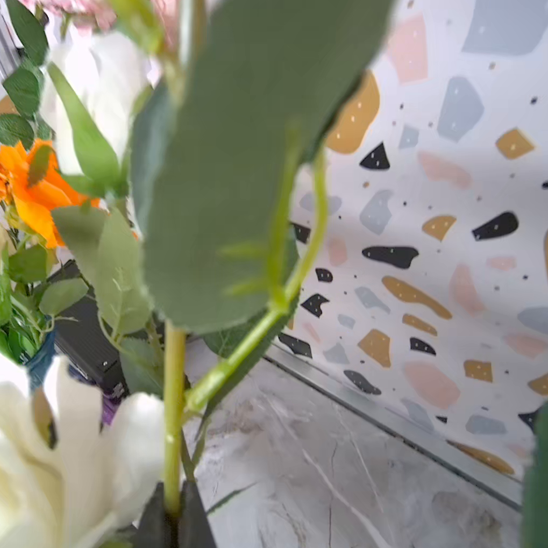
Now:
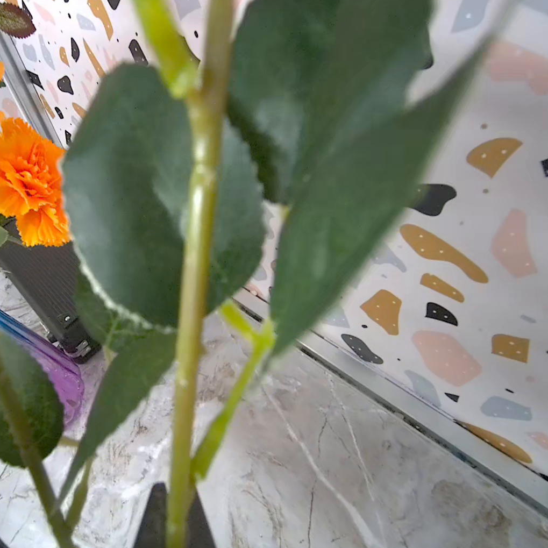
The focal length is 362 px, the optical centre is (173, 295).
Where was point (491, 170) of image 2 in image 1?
[439, 236]
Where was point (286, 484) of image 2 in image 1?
[306, 502]
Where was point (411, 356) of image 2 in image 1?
[403, 385]
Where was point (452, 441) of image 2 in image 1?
[446, 459]
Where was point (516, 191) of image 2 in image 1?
[458, 251]
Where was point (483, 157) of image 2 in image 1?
[433, 228]
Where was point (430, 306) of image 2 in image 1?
[412, 340]
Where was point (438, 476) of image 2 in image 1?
[436, 487]
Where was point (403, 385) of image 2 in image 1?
[400, 412]
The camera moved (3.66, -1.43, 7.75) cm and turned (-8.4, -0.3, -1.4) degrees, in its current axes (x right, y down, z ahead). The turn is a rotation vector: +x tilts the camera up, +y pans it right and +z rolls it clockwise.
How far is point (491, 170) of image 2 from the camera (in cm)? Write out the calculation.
Match in image 1: (439, 236)
Lens distortion: small, but non-square pixels can throw off triangulation
Depth by eye ≈ 22.3 cm
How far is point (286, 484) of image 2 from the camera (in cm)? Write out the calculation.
Match in image 1: (306, 502)
Lens distortion: small, but non-square pixels can throw off triangulation
Depth by eye ≈ 35.6 cm
